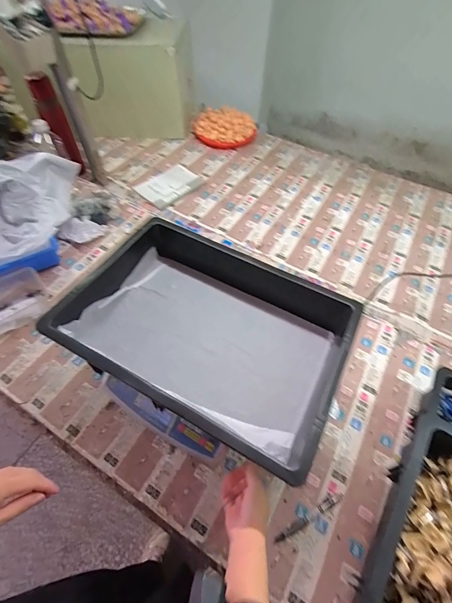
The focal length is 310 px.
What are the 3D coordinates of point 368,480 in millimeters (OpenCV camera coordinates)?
(257, 322, 554)

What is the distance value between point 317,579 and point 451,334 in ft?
1.975

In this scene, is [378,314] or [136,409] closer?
[136,409]

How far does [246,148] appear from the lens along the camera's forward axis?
3.831ft

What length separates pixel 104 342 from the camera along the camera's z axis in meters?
0.557

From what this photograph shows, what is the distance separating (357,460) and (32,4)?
115.5 cm

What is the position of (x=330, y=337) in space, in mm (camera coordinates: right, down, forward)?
(200, 70, 591)

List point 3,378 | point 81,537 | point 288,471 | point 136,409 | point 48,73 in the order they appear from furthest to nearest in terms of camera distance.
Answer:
point 81,537, point 48,73, point 3,378, point 136,409, point 288,471

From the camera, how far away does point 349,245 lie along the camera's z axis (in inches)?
35.92

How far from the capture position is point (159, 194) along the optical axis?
41.30 inches

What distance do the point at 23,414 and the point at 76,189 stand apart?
28.68 inches

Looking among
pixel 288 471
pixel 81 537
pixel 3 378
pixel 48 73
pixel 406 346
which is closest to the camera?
pixel 288 471

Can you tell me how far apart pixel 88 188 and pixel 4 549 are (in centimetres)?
130.0

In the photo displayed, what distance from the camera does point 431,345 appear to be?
0.728 meters

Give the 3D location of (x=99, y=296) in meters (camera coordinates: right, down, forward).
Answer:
(-0.236, -0.010, 0.573)

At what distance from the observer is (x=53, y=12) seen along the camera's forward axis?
105.0 cm

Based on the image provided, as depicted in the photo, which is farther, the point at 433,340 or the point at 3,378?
the point at 433,340

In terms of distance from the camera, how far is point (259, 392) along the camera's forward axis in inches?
21.01

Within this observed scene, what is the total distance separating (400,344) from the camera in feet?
2.388

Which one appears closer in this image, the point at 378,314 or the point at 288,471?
the point at 288,471

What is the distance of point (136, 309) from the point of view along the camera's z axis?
618 millimetres

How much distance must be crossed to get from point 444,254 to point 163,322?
2.776 feet

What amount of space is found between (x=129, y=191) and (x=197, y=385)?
76.1 centimetres
